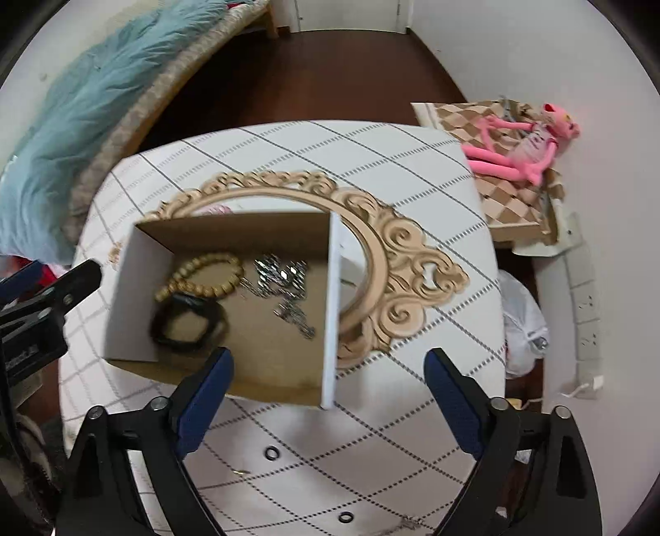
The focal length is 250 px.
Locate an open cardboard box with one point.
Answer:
[334, 305]

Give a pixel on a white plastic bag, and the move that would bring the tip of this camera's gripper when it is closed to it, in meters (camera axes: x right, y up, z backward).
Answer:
(524, 326), offset (0.444, -0.068, -0.314)

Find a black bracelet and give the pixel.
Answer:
(186, 326)

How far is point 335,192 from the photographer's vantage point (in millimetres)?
243

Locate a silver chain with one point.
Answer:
(285, 285)

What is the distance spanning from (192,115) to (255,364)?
1371mm

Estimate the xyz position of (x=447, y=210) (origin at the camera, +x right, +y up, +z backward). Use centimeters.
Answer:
(12.1, 7.1, -23.2)

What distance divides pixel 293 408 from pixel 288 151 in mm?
264

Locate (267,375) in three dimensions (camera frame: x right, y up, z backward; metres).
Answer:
(-0.049, -0.078, -0.194)

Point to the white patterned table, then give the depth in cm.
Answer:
(413, 165), 25.1 cm

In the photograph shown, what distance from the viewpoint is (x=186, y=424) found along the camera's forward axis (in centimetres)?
6.5

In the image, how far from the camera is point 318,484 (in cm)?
16.4

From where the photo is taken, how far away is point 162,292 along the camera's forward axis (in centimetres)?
19.8

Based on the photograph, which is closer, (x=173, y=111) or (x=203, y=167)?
(x=203, y=167)

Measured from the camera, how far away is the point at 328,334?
13.4cm

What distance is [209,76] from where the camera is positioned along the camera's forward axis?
3.652 ft

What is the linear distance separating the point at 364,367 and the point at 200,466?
184 millimetres

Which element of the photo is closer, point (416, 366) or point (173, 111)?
point (416, 366)

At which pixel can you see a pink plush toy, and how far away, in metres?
(520, 144), 0.439 metres

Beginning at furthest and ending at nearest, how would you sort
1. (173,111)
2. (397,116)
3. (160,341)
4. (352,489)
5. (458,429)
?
1. (173,111)
2. (397,116)
3. (160,341)
4. (352,489)
5. (458,429)

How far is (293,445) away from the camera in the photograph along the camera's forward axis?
176 mm

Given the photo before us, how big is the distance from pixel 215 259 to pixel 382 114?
1017 mm

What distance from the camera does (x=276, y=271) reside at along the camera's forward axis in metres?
0.216
